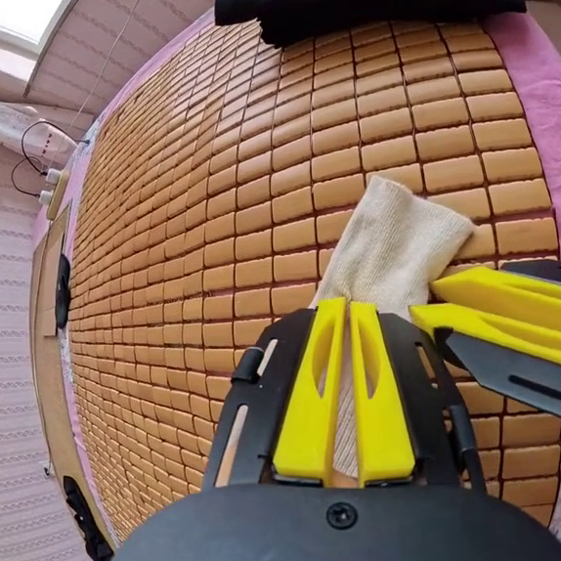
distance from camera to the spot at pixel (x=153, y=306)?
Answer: That's 0.353m.
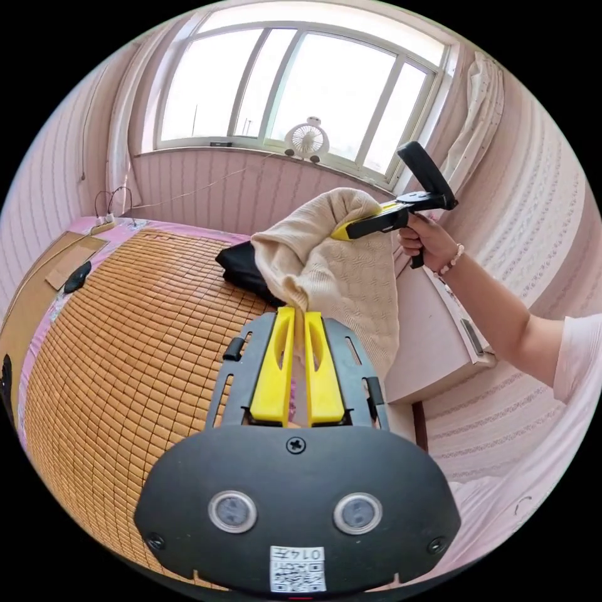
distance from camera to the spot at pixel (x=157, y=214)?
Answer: That's 1.108m.
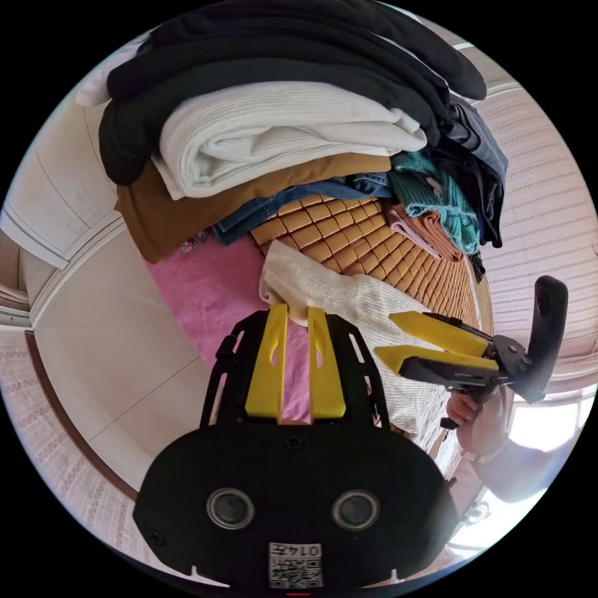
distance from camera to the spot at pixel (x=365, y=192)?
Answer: That's 0.260m.
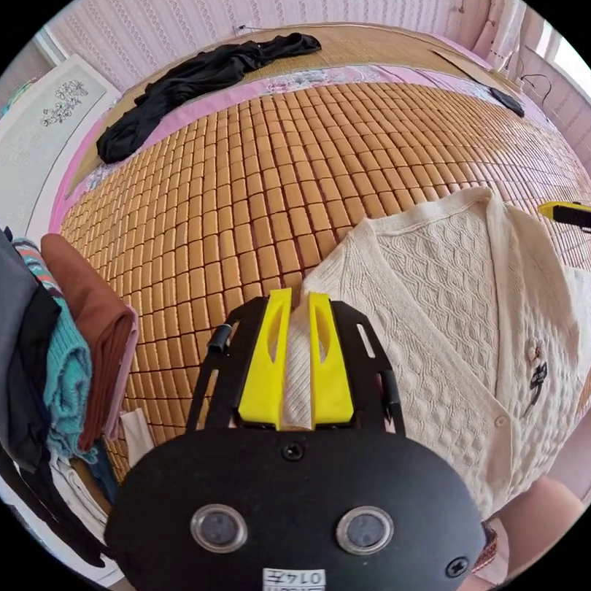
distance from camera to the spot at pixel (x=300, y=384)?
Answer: That's 0.204m.
